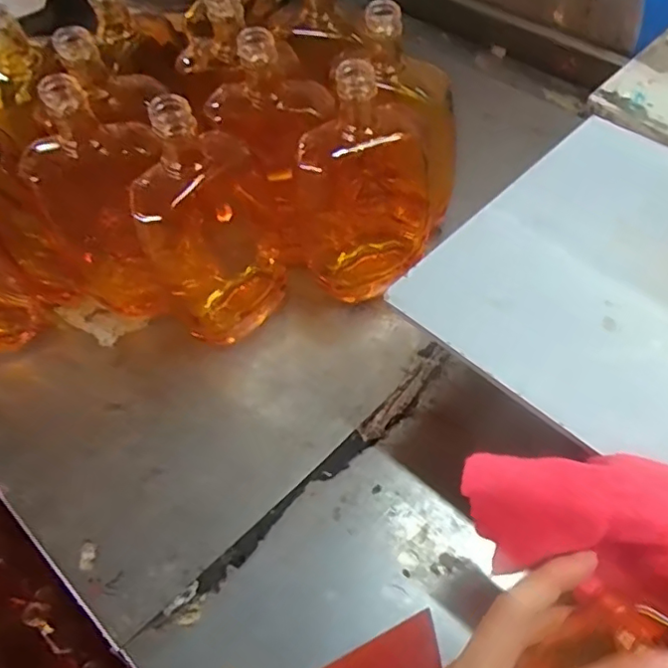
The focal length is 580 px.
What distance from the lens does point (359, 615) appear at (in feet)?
1.202

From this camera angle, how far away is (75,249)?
625mm

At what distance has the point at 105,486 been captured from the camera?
1.490 ft

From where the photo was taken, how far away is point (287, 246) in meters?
0.525

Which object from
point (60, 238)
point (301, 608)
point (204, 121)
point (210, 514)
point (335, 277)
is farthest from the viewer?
point (60, 238)

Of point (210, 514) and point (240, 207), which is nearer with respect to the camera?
point (210, 514)

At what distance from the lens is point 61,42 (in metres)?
0.429

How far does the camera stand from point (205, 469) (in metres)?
0.453

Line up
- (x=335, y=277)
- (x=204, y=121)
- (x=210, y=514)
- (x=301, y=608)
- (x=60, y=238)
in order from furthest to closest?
(x=60, y=238), (x=335, y=277), (x=204, y=121), (x=210, y=514), (x=301, y=608)

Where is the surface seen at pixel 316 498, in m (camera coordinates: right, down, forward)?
(-0.012, 0.121, 0.423)

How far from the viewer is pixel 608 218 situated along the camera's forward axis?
38.5cm

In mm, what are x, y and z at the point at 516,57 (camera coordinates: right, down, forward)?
(229, -344, 727)

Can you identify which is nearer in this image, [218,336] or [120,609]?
[120,609]

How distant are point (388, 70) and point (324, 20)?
8.7 cm

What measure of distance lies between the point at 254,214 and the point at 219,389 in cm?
15.2

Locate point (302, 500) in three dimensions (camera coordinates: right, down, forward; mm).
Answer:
(-22, 122, 423)

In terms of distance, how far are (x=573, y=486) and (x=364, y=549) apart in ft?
0.596

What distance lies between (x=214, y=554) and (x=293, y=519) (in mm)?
58

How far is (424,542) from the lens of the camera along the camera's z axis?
1.276 ft

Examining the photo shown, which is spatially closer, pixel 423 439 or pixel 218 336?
pixel 423 439

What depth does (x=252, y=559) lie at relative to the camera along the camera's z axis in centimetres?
40.1

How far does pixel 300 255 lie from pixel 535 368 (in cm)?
23.4

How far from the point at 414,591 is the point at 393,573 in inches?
0.74
